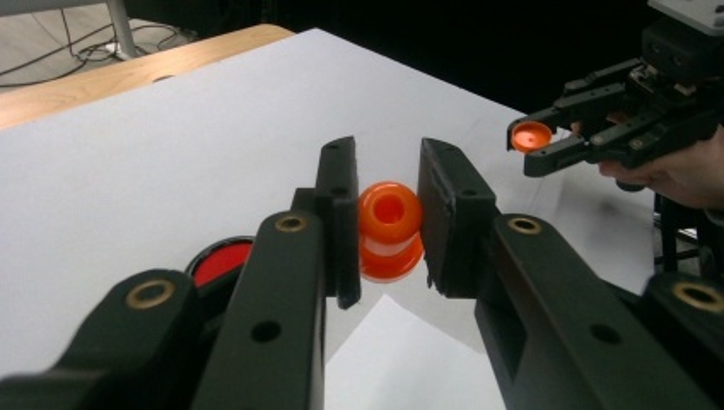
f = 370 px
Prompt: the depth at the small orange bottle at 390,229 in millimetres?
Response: 100 millimeters

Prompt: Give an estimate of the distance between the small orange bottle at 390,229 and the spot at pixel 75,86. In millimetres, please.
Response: 449 millimeters

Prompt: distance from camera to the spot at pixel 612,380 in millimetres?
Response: 43 millimeters

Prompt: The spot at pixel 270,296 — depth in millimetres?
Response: 56 millimeters

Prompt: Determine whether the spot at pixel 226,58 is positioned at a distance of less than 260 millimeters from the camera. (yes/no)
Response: no

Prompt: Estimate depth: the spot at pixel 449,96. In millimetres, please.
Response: 477 millimeters

